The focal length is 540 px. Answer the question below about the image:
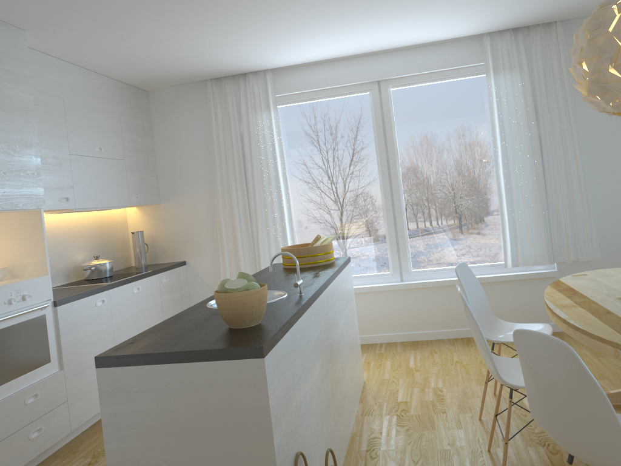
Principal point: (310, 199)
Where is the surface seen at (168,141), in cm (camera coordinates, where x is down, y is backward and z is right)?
(-58, -544, -144)

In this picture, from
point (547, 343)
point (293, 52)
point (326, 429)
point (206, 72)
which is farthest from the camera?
point (206, 72)

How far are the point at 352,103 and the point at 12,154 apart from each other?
9.86 ft

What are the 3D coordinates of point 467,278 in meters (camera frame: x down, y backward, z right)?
(0.50, -3.42, 1.00)

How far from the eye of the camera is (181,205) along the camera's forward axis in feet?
17.8

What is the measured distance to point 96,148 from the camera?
448 cm

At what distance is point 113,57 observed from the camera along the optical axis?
4.24 metres

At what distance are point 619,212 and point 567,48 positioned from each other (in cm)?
150

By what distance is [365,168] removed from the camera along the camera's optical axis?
203 inches

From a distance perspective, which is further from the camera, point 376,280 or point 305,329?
point 376,280

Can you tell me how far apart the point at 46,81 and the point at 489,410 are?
377cm

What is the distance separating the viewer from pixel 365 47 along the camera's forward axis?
4.78 m

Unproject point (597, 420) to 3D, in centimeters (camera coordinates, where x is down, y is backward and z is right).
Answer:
(65, -159, 85)

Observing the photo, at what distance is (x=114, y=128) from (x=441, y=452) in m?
3.67

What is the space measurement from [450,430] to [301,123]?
3.14 m

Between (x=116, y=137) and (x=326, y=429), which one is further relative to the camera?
(x=116, y=137)

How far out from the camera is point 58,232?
14.6 feet

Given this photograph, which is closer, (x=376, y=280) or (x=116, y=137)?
(x=116, y=137)

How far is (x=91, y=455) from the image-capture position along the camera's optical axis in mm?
3294

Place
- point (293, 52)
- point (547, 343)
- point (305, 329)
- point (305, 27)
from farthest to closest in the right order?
point (293, 52) > point (305, 27) > point (305, 329) > point (547, 343)

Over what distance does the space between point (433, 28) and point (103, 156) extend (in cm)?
297

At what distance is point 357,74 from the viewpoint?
5070 mm

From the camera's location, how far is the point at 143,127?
17.4ft
